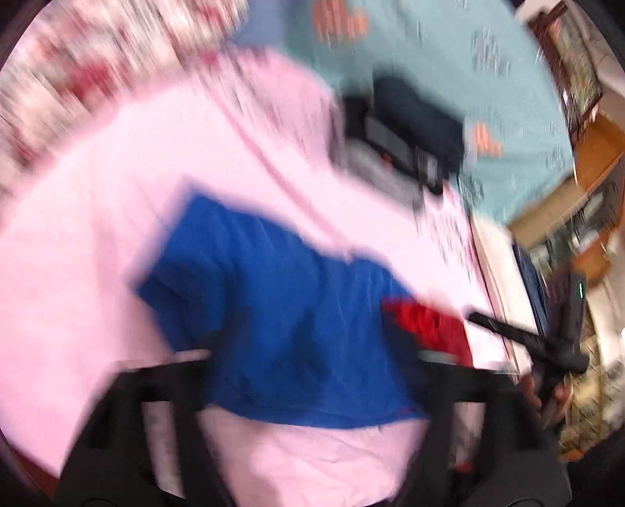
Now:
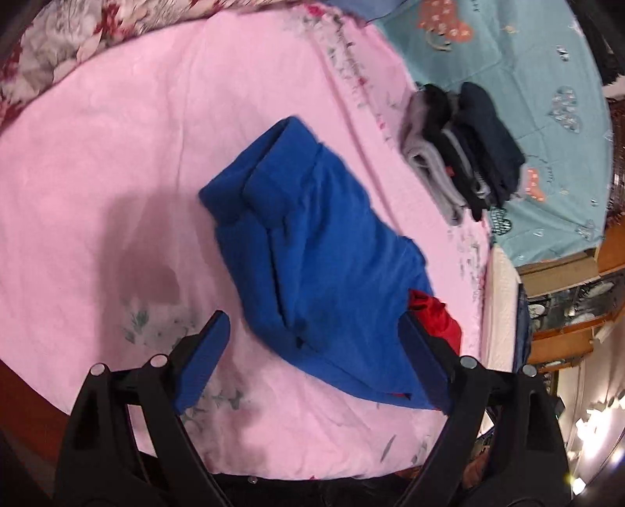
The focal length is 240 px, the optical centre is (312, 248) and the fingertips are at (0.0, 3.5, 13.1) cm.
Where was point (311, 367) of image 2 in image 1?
[280, 418]
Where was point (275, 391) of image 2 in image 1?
[249, 448]
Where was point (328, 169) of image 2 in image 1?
[229, 227]
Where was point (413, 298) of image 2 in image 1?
[384, 312]
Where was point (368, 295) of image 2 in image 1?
[329, 330]
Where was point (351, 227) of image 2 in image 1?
[276, 273]
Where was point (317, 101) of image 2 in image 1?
[224, 152]
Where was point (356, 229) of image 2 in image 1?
[283, 273]
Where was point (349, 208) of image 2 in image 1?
[265, 256]
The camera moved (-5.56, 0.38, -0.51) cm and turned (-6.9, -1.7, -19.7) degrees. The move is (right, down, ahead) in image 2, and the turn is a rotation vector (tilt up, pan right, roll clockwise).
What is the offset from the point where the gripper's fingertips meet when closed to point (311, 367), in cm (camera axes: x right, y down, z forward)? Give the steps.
In image 1: (280, 418)
Lens distortion: too large to triangulate
Depth by eye ~ 15.0 cm
Right of the camera ~ -0.1 cm
Down from the camera ~ 8.2 cm
From the fingertips = (right, down, depth) - fingertips = (-0.1, 8.2, 15.0) - (0.0, 3.5, 13.1) = (-0.1, 4.7, 1.9) cm
Between the fingers? no
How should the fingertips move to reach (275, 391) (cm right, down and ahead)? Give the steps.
In image 1: (249, 448)
Lens distortion: too large to triangulate
Depth by eye ~ 13.7 cm
Right of the camera ~ -2.4 cm
Down from the camera ~ 9.5 cm
From the fingertips = (right, down, depth) - fingertips = (-2.4, 9.5, 13.7) - (0.0, 3.5, 13.1) = (-2.4, 6.0, 0.6) cm
Between the fingers? no
